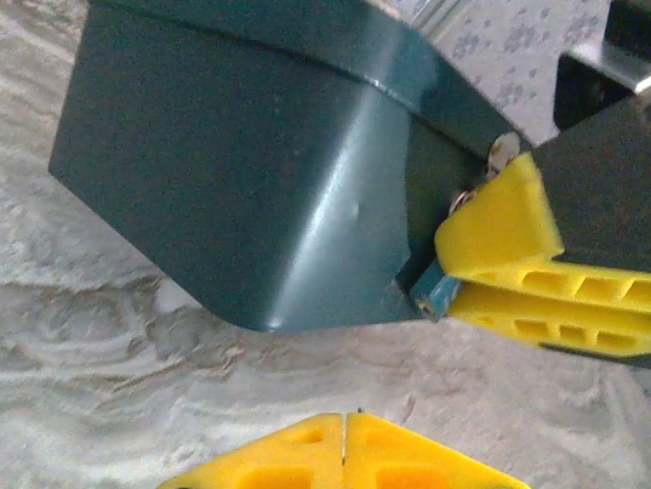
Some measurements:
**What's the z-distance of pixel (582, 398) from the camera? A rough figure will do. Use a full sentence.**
Pixel (582, 398) sits 45 cm from the camera.

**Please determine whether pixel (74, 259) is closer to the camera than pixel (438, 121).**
No

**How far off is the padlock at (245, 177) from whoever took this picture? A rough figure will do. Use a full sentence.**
From the viewpoint of this photo, the padlock at (245, 177) is 11 cm away.

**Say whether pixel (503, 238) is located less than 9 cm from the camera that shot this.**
No

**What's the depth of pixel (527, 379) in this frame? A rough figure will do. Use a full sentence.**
Pixel (527, 379) sits 40 cm from the camera.

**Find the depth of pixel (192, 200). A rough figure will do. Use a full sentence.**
Pixel (192, 200) appears at a camera distance of 12 cm.

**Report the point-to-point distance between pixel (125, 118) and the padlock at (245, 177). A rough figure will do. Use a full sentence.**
Measured in 3D, the distance from pixel (125, 118) to the padlock at (245, 177) is 5 cm.

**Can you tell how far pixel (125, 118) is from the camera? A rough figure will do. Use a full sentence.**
The range from the camera to pixel (125, 118) is 14 cm.

